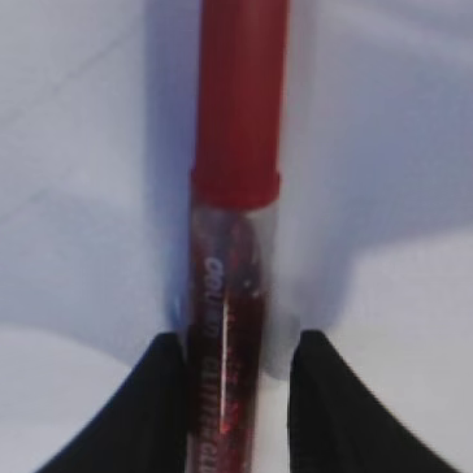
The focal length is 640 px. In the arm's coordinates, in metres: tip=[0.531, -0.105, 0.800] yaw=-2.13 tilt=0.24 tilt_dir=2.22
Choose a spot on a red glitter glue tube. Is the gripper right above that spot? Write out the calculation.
Red glitter glue tube: at (231, 256)
Going straight down, the gripper lands at: (234, 351)
Error right in the picture ≈ 0.000 m
Error up in the picture ≈ 0.027 m
Picture right, in the arm's axes = (cos(yaw), sin(yaw)) = (cos(-2.13), sin(-2.13)) = (-0.531, -0.848)
Picture up, in the arm's axes = (-sin(yaw), cos(yaw)) = (0.848, -0.531)
Move = error right × picture right + error up × picture up = 0.000 × (-0.531, -0.848) + 0.027 × (0.848, -0.531) = (0.023, -0.014) m
Target = tip + move = (0.531, -0.105) + (0.023, -0.014) = (0.554, -0.119) m
Length of the move = √(0.023² + (-0.014)²) = 0.027 m
Lined up (within 0.02 m)? 0.027 ≥ 0.02, so no
